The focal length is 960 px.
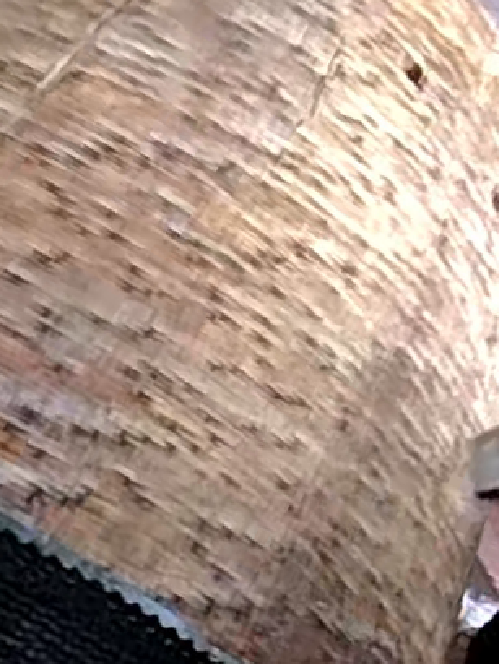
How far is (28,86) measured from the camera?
0.414m

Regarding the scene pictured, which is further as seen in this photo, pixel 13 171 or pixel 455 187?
pixel 455 187

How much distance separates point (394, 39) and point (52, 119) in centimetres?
21.5

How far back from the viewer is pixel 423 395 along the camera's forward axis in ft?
1.538

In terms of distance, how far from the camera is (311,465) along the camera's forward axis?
39.6 cm

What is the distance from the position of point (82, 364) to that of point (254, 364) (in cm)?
7.3

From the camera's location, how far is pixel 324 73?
1.593 feet

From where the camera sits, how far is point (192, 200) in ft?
1.350

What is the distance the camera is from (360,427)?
423 millimetres

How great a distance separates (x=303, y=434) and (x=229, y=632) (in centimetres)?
8.6

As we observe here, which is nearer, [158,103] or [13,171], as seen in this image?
[13,171]

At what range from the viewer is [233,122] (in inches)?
17.33

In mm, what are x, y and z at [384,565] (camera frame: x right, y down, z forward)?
(60, 104, 424)

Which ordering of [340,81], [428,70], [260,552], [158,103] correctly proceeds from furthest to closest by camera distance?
[428,70]
[340,81]
[158,103]
[260,552]

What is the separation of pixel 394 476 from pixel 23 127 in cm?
22.0

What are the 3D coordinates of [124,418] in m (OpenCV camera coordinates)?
(-0.044, 0.031, 0.355)

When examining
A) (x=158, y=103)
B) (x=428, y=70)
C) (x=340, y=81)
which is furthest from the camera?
(x=428, y=70)

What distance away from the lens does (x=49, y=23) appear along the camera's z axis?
0.440 meters

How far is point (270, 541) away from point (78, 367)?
0.323 ft

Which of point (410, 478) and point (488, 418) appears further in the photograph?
point (488, 418)

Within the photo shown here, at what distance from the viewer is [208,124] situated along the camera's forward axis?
1.423ft

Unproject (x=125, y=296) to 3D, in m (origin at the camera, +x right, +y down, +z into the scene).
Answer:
(-0.046, -0.014, 0.376)

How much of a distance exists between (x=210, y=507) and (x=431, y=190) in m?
0.233
